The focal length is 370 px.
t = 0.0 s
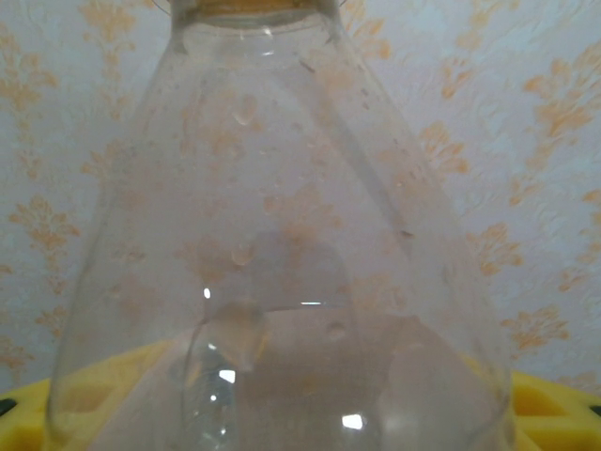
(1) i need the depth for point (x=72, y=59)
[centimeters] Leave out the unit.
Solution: 23.9
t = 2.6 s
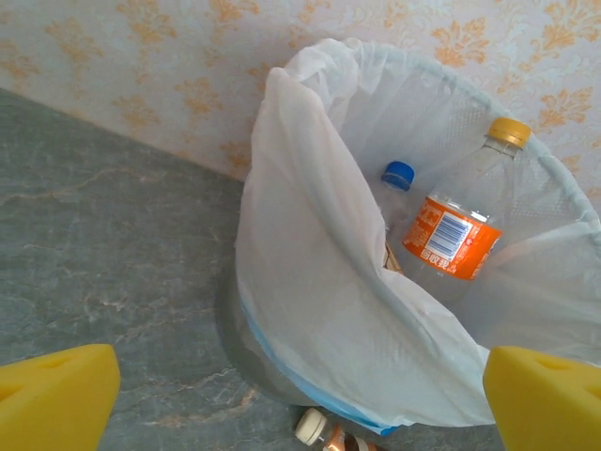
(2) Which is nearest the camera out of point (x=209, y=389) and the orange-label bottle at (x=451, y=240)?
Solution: orange-label bottle at (x=451, y=240)
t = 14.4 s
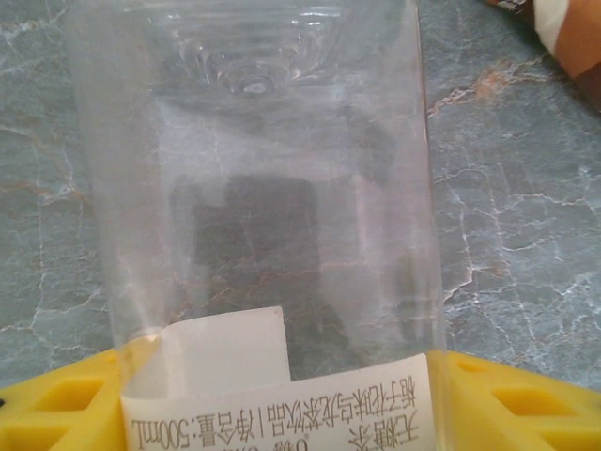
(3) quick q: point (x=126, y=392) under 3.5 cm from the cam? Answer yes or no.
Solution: no
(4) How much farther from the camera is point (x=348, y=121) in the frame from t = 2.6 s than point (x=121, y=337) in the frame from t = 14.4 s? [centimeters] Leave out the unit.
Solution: 20.0
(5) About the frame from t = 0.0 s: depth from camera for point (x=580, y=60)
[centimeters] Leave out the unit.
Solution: 21.0
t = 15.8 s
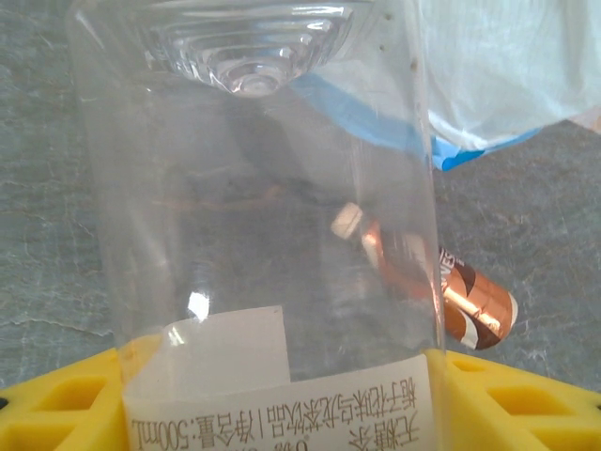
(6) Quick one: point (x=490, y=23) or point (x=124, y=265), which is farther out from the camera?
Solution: point (x=124, y=265)
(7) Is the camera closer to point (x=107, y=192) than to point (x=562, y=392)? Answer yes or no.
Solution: no
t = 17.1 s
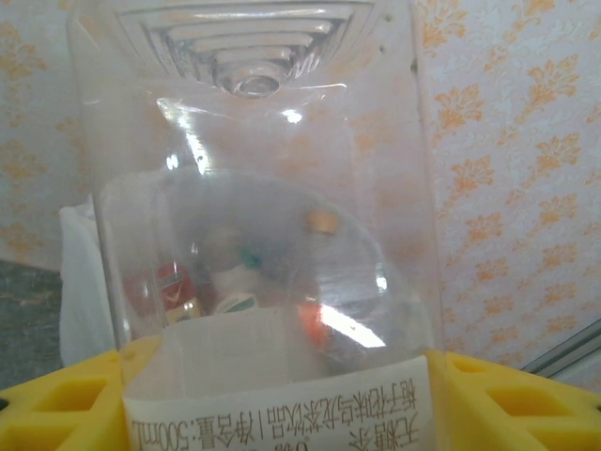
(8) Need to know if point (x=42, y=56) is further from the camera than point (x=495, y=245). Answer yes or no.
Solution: no
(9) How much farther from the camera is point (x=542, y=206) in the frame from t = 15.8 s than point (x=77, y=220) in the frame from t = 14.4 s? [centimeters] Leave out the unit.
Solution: 34.6
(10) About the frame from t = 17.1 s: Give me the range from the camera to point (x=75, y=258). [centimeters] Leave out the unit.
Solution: 21.1
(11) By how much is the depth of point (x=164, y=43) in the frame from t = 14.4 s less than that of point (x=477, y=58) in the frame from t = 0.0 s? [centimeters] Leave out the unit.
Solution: 9.3
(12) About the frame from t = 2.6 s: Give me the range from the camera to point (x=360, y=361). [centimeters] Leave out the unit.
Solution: 20.9
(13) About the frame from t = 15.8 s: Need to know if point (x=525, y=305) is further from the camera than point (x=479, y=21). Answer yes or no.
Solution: yes
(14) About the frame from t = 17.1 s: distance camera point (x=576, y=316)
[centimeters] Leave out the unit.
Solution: 63.5
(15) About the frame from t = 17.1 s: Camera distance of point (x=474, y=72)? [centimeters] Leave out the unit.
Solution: 36.7
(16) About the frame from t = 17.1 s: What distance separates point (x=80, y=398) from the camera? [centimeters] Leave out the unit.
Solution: 7.2
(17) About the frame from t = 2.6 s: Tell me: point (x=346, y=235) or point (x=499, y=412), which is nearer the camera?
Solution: point (x=499, y=412)
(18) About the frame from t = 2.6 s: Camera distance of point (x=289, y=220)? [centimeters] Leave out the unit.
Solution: 19.5
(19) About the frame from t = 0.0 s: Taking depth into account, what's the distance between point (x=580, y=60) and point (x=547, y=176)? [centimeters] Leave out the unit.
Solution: 7.1
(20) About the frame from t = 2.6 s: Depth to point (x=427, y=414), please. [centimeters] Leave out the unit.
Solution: 22.4
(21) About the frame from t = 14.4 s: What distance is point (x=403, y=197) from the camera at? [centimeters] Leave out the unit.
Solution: 13.2
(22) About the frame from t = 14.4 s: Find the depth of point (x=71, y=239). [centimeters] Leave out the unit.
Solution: 11.4
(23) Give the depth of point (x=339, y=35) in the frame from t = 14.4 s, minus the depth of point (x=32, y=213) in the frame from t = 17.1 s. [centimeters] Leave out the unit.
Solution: -32.7
